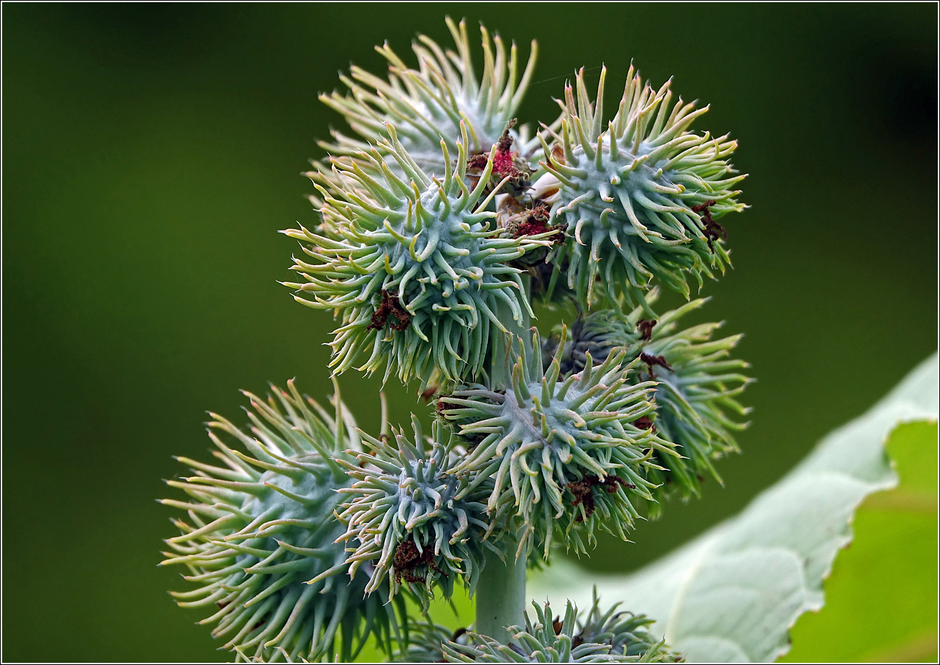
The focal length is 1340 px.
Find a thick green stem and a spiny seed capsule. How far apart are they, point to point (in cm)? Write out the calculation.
Thick green stem: pixel (509, 570), depth ≈ 14.5 cm
Spiny seed capsule: pixel (412, 268), depth ≈ 13.4 cm
Offset in the image plane ≈ 3.3 cm
Depth offset = 14.5 − 13.4 = 1.1 cm
Total distance = √(offset in the image plane² + depth offset²) = √(3.3² + 1.1²) = 3.5 cm
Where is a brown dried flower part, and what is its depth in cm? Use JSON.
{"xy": [503, 165], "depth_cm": 14.3}
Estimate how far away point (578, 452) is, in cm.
13.3
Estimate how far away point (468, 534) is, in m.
0.140
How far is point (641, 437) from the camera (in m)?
0.135
